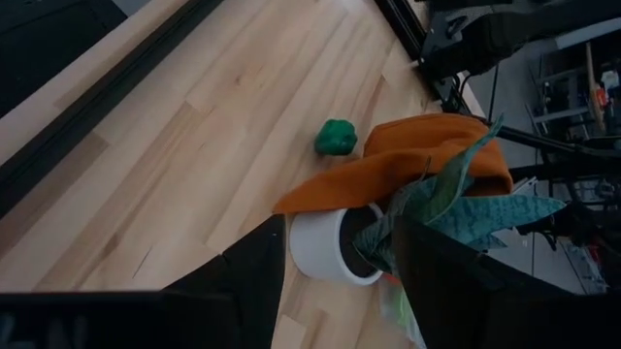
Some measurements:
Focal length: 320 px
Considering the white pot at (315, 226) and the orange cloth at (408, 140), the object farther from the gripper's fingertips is the orange cloth.
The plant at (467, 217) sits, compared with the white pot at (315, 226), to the right in the photo.
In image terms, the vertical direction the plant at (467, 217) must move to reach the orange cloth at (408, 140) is up.
